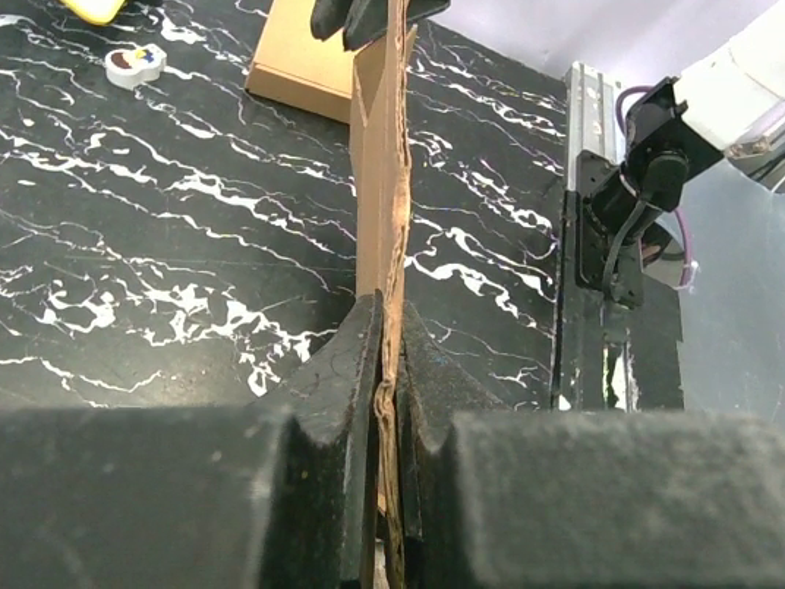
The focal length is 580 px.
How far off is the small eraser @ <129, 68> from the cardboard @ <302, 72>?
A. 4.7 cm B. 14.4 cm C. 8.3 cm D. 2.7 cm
B

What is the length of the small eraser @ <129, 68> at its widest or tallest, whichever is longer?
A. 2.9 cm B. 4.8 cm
B

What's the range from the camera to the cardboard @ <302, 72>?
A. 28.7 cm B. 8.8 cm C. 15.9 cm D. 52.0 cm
D

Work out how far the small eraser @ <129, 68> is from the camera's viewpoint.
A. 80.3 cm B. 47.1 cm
B

